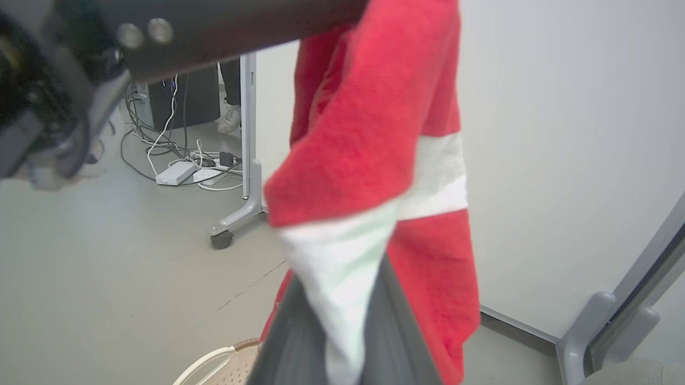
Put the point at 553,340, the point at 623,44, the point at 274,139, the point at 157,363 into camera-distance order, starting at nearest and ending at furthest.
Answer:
the point at 623,44 → the point at 157,363 → the point at 553,340 → the point at 274,139

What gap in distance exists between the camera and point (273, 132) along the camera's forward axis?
836mm

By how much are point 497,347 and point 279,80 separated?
0.894 meters

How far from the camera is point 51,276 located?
2.269 feet

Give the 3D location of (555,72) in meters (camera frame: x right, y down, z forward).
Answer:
(0.372, -0.211, 0.468)

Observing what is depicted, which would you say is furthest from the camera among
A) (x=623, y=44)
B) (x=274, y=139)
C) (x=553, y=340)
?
(x=274, y=139)

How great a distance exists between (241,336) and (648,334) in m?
0.862

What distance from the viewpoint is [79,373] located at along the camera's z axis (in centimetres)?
50.2

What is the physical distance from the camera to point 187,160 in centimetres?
133.8

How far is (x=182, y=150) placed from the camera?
4.755 feet

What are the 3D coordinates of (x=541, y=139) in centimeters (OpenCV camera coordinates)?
(37.5, -10.0, 51.2)

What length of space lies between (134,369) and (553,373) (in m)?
0.911

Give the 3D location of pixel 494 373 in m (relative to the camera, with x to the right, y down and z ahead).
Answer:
(0.346, 0.414, 0.609)

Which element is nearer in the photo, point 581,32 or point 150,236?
point 581,32

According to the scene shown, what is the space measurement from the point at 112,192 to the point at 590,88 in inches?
57.52

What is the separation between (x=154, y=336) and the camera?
1.942 ft

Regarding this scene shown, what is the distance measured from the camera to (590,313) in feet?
1.840

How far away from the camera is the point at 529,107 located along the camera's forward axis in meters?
0.503

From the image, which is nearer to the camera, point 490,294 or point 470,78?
point 470,78

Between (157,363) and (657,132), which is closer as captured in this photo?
(657,132)

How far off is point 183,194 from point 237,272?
527 mm

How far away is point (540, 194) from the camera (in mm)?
541

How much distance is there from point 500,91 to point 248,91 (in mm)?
659
